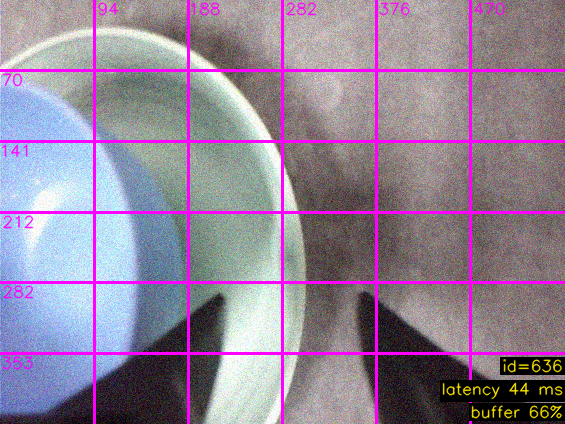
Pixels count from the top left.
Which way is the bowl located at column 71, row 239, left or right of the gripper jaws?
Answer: left
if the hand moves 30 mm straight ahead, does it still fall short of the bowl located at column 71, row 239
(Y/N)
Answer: Y
